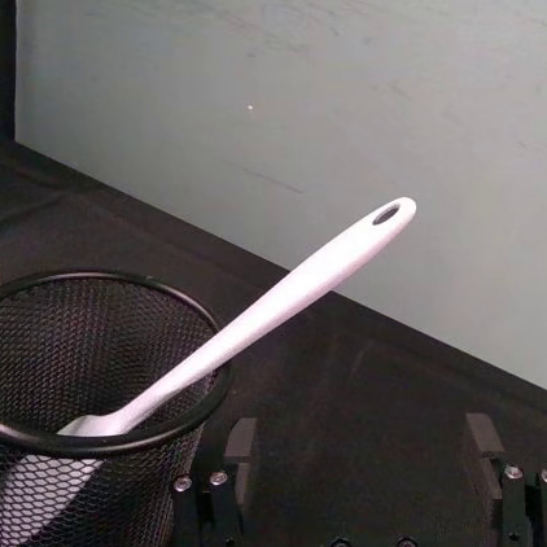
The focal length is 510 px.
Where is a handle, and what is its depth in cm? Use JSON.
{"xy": [350, 249], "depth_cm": 16.6}
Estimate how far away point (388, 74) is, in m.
0.661
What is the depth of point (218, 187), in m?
0.797
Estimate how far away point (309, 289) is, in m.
0.163
